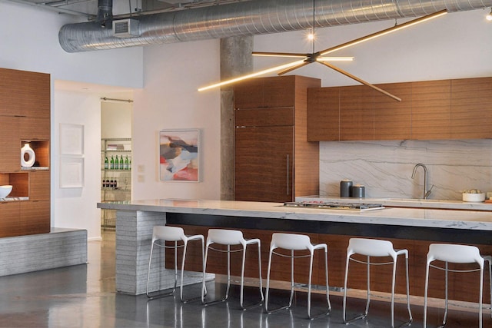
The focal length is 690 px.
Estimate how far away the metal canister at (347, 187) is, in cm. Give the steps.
Opposite edges: (346, 179), (346, 197)
Real span ≈ 23.4 cm
Span in the image = 197 - 179 = 18 px
Depth = focal length × real span / span in the image = 690 × 23.4 / 18 = 897.0 cm
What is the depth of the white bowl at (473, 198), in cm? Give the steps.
Opposite edges: (462, 197), (485, 197)
Real span ≈ 27.0 cm
Span in the image = 485 - 462 = 23 px
Depth = focal length × real span / span in the image = 690 × 27.0 / 23 = 810.0 cm
